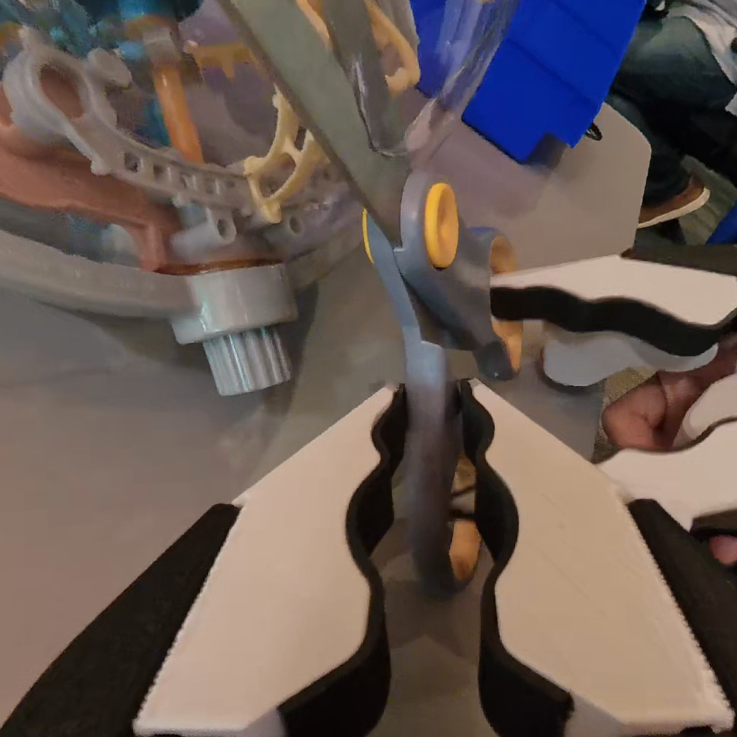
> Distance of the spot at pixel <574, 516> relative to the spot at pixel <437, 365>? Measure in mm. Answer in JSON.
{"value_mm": 58}
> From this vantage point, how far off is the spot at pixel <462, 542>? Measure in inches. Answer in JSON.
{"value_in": 6.2}
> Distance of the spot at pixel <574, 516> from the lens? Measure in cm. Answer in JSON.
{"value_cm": 8.6}
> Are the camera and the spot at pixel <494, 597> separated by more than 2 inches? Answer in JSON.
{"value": true}
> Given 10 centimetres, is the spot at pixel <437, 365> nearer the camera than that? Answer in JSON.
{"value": false}
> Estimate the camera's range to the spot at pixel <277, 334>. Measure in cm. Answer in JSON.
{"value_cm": 15.4}
